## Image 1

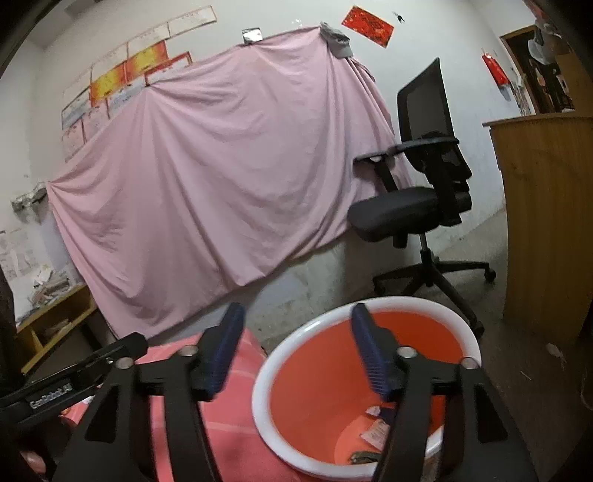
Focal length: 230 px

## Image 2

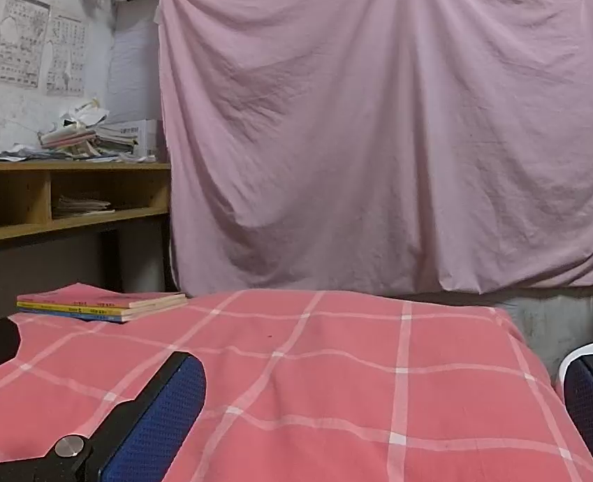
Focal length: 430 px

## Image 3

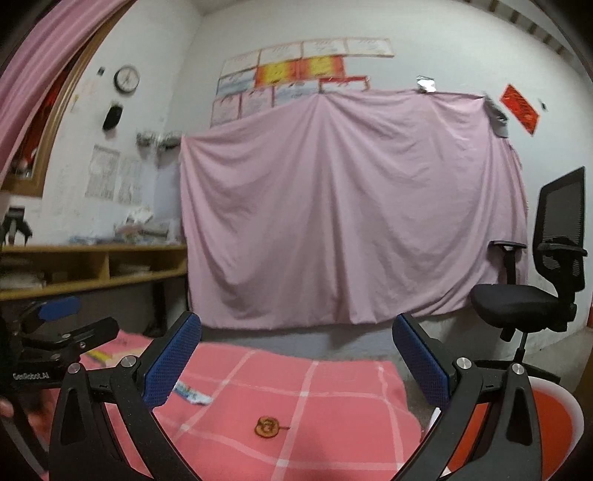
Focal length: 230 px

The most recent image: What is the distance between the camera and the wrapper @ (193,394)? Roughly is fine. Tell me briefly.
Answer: Around 22 cm.
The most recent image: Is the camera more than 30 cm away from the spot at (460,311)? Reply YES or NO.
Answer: YES
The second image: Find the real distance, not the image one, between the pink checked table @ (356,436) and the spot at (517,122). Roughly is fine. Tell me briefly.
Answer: 106 cm
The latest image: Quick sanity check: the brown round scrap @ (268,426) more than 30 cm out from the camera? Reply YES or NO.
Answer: NO
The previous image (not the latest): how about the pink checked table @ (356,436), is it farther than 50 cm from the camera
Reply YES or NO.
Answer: NO
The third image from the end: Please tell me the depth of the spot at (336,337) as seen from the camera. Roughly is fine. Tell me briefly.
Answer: That's 34 cm.
